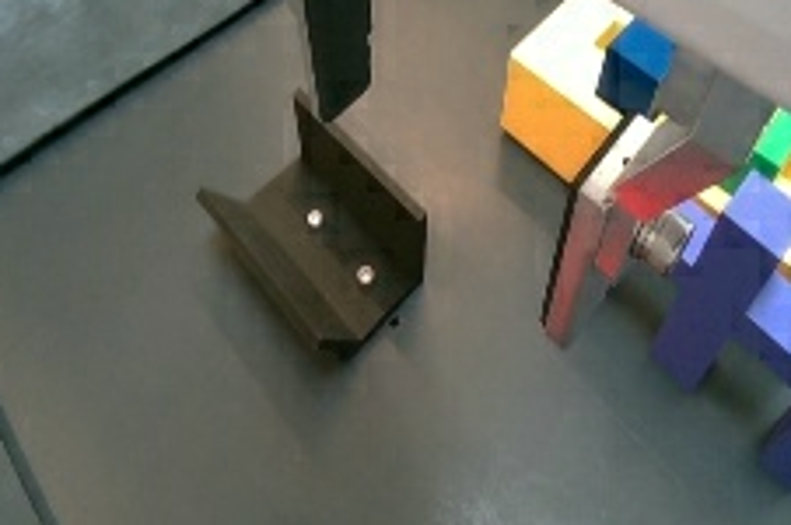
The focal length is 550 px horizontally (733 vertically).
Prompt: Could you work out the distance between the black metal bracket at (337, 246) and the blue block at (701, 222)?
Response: approximately 22cm

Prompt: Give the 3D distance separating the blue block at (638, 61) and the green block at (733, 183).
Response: approximately 8cm

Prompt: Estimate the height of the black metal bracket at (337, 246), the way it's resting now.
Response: approximately 5cm

